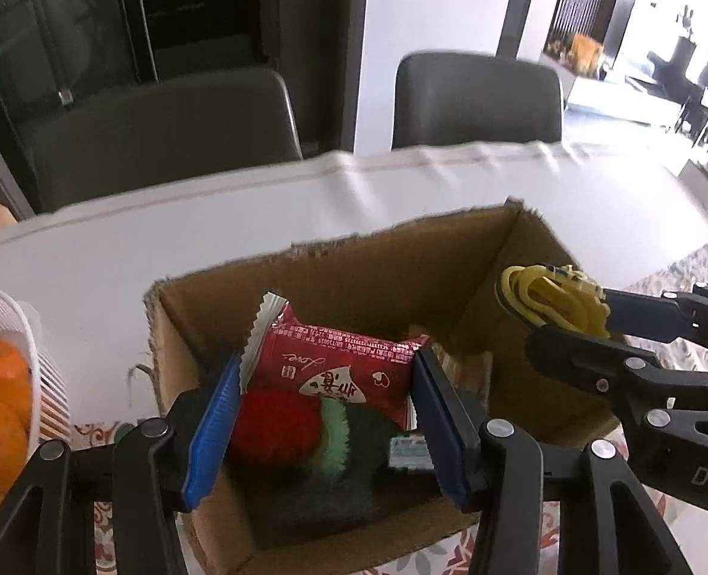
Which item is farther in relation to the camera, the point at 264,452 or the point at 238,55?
the point at 238,55

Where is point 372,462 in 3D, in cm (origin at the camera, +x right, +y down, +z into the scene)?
(1.4, 11.8, 23.0)

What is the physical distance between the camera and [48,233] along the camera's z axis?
1.194 feet

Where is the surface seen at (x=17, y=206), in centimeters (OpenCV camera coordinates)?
(-147.2, -33.3, 108.8)

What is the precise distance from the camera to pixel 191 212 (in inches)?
15.88

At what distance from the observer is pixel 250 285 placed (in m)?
0.19

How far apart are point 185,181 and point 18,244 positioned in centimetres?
26.6

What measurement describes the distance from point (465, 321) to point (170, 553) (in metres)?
0.32

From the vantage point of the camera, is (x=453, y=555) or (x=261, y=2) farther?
(x=261, y=2)

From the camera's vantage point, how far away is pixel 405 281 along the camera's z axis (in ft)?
0.80

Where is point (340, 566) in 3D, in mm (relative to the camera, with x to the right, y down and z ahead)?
(-3, 106, 111)

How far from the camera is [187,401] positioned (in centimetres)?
8.9

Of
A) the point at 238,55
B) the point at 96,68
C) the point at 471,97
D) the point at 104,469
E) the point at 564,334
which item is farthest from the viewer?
the point at 238,55

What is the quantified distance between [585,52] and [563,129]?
2089mm

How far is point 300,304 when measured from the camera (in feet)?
0.72

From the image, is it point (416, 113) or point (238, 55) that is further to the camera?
point (238, 55)

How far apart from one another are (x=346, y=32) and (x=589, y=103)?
2.04 m

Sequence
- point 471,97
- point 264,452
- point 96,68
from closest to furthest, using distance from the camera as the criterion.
point 264,452 < point 471,97 < point 96,68

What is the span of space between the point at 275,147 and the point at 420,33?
1055mm

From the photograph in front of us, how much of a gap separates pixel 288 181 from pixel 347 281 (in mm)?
272

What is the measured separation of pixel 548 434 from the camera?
23.3cm

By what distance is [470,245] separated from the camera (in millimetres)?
238

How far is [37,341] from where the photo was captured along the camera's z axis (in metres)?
0.22
